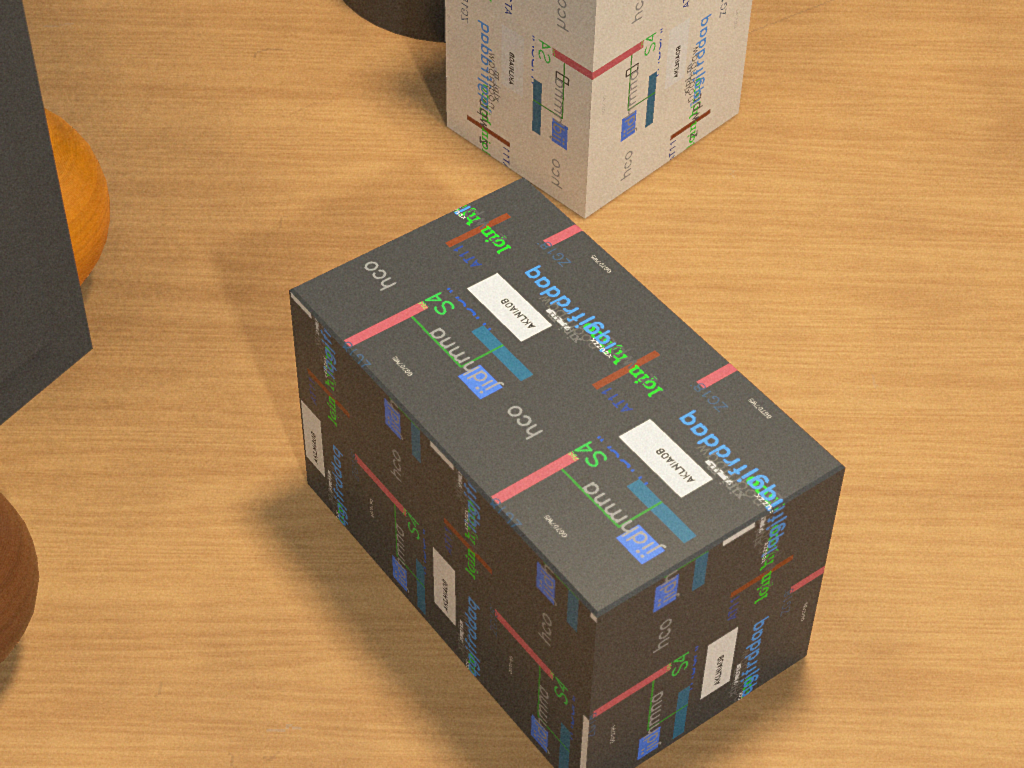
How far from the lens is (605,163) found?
1.949 ft

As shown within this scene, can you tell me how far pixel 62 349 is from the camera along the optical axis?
397 mm

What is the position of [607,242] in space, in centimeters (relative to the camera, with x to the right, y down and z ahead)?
(2.8, -4.2, 59.7)

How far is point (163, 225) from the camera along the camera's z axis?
1.967ft

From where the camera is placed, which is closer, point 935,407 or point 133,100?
point 935,407

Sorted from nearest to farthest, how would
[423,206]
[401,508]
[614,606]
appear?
[614,606] < [401,508] < [423,206]

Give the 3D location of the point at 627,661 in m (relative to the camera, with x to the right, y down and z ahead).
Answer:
(0.025, 0.060, 0.435)

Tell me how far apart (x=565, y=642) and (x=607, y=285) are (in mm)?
93

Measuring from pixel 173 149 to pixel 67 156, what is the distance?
8.1 centimetres

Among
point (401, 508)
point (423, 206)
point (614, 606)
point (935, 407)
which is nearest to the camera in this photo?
point (614, 606)

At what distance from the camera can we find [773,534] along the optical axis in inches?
17.36

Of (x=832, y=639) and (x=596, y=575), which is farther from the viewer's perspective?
(x=832, y=639)

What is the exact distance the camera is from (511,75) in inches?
23.28

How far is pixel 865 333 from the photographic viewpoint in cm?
57.3

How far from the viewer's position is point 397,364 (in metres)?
0.461

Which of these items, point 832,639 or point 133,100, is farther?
point 133,100

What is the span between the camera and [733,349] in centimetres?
56.8

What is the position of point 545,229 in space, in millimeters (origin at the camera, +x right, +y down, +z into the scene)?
(8, -38, 493)

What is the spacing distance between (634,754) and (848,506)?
101 mm

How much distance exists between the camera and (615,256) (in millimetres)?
593

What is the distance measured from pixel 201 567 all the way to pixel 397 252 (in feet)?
0.321

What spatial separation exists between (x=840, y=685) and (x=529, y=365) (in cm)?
11.3
